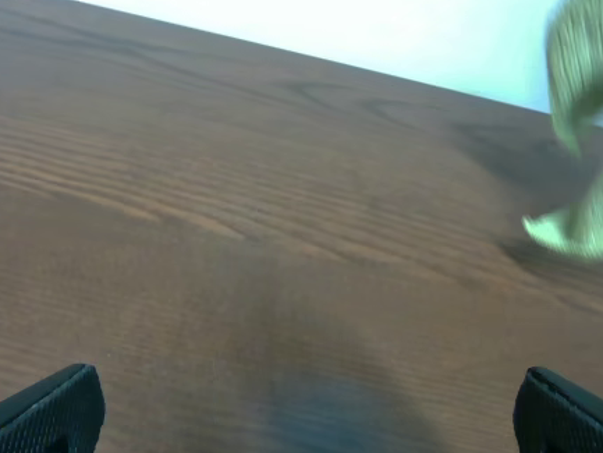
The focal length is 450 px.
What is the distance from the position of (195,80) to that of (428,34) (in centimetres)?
30.3

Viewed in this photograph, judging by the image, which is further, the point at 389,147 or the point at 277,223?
the point at 389,147

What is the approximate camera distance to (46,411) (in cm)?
7.7

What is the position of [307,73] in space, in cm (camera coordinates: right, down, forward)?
(0.7, -18.5, 54.7)

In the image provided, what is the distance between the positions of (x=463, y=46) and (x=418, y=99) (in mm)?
100

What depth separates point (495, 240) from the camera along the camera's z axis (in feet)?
1.257

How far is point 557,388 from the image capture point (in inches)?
3.19

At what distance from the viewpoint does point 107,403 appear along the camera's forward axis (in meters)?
0.223

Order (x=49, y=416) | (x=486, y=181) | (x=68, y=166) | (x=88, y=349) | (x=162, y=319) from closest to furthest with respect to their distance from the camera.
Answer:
1. (x=49, y=416)
2. (x=88, y=349)
3. (x=162, y=319)
4. (x=68, y=166)
5. (x=486, y=181)

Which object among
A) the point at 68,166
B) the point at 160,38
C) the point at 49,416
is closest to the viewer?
the point at 49,416

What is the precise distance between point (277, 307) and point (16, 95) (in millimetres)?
307

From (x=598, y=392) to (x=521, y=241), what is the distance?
0.454 ft

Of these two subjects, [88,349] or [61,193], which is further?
[61,193]

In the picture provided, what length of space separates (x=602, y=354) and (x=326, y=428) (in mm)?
212

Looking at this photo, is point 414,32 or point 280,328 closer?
point 280,328

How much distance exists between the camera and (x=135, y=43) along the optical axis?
514 millimetres

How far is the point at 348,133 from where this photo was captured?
0.464 meters

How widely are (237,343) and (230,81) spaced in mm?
325

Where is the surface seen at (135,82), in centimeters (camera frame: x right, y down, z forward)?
(-16.6, -14.3, 45.3)

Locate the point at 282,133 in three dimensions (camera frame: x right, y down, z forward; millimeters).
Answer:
(-19, -90, 438)

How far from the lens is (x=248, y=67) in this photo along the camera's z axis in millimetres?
528

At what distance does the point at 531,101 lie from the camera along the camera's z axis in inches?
24.13

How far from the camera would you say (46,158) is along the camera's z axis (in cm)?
34.5
